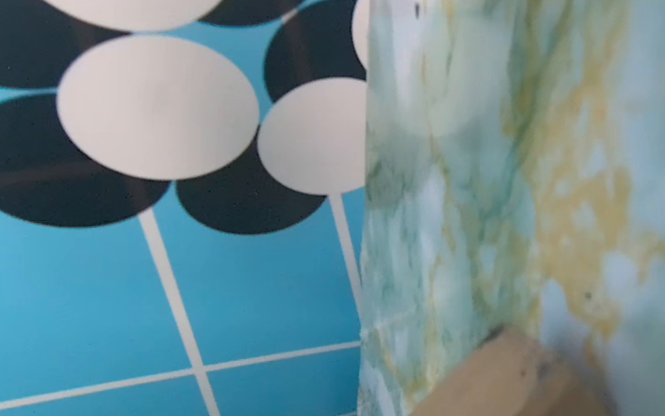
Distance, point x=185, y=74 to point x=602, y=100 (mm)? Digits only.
161
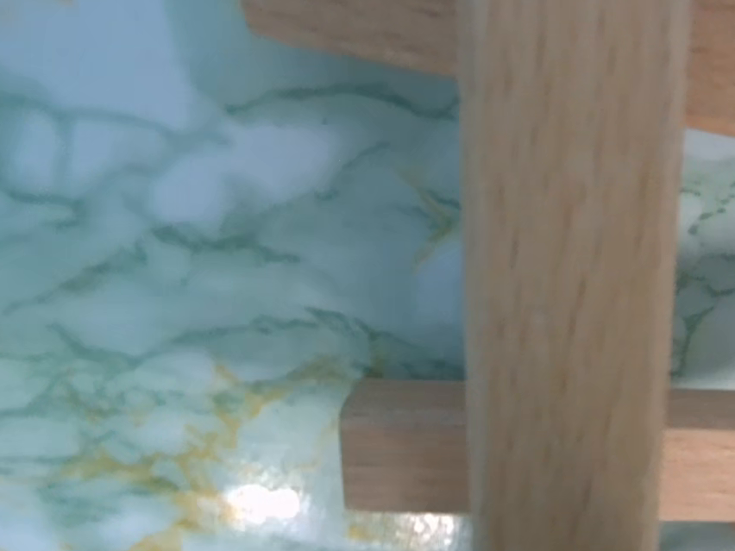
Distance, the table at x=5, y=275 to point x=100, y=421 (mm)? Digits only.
26
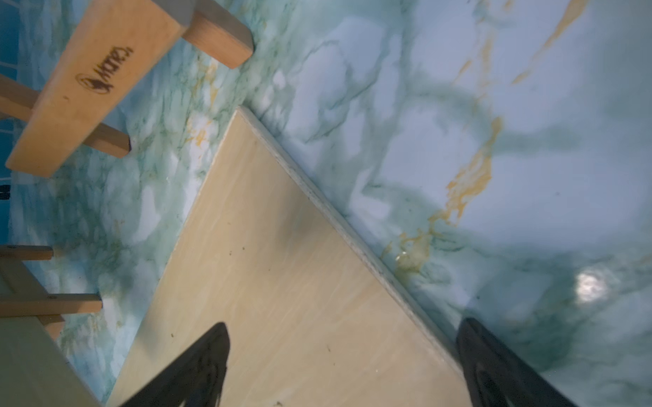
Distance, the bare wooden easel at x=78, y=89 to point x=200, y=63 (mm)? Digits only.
63
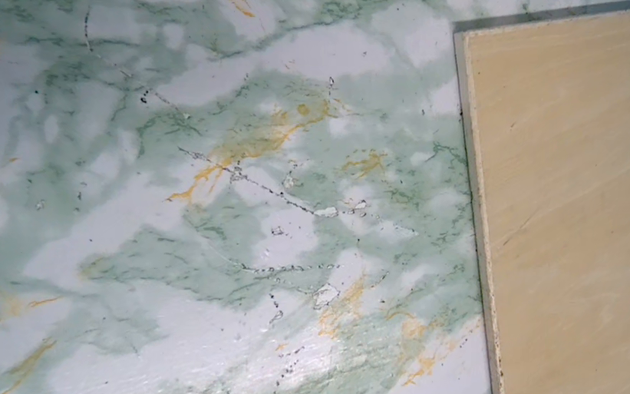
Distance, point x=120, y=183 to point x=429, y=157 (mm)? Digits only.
138
